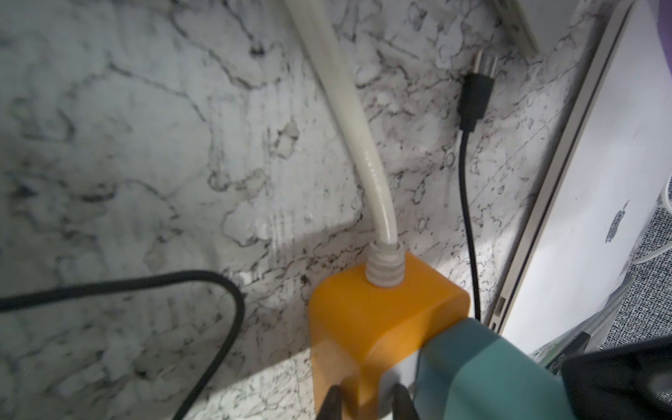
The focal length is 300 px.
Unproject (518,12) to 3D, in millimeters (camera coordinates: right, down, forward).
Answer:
(57, -58, 92)

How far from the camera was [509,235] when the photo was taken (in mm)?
154

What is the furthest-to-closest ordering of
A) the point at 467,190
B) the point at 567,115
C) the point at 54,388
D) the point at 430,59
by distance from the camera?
the point at 567,115 > the point at 467,190 > the point at 430,59 > the point at 54,388

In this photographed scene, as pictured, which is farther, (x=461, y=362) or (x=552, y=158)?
(x=552, y=158)

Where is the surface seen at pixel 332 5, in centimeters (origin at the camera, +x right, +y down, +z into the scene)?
(0.0, -4.2, 6.8)

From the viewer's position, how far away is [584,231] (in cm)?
18.6

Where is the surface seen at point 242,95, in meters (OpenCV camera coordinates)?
(-0.019, -0.022, 0.065)

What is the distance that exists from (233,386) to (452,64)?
0.11m

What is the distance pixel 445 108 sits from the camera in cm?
9.7

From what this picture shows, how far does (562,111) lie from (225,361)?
6.94 inches

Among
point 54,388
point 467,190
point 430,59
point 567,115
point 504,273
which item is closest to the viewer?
point 54,388

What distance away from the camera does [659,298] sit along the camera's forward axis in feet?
1.48

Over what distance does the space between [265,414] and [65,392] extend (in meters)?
0.06

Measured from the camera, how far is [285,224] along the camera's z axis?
80mm

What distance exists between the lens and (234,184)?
0.07 m

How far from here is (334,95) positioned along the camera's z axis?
72 mm

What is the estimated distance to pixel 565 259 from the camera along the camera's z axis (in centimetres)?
18.5

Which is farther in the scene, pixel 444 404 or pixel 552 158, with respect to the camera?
pixel 552 158

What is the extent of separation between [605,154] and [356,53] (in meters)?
0.17

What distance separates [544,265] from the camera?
0.545ft

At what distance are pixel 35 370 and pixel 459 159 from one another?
0.404 feet

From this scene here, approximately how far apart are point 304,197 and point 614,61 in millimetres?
161
